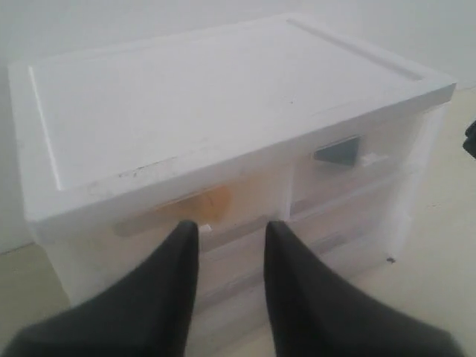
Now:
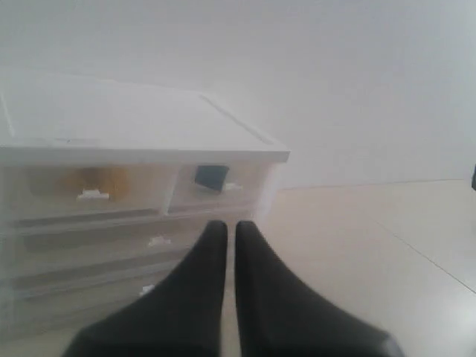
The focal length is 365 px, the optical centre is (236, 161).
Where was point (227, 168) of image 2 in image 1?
[360, 138]
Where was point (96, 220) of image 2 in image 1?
[202, 250]
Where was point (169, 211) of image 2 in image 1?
[292, 213]
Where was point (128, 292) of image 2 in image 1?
[261, 308]
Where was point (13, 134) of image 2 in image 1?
[62, 185]
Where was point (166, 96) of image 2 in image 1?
[246, 40]
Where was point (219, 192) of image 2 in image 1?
[353, 166]
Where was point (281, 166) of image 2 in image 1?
[441, 108]
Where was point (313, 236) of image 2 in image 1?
[473, 171]
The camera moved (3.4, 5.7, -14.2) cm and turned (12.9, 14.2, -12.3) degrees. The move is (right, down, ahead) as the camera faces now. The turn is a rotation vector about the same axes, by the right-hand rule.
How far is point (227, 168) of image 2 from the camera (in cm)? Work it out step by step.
Same point in image 1: (360, 138)
Lens distortion: small
Without the rotation = (360, 138) rotated by (-12.9, -14.2, 12.3) degrees = (260, 236)
Disparity in y = 236 - 168 = 68 px
Pixels from centre = 236 - 161 = 75 px
Depth = (focal length * move down - pixels from centre * move ahead) / disparity = (365 * 5.7 - 75 * (-14.2)) / 68 = (2080.5 - (-1065)) / 68 = 3145.5 / 68 = 46.3 cm
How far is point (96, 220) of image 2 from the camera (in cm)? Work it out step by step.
Same point in image 1: (202, 250)
Lens distortion: small
Without the rotation = (202, 250) rotated by (-12.9, -14.2, 12.3) degrees = (68, 331)
Disparity in y = 331 - 220 = 111 px
Pixels from centre = 331 - 161 = 170 px
Depth = (focal length * move down - pixels from centre * move ahead) / disparity = (365 * 5.7 - 170 * (-14.2)) / 111 = (2080.5 - (-2414)) / 111 = 4494.5 / 111 = 40.5 cm
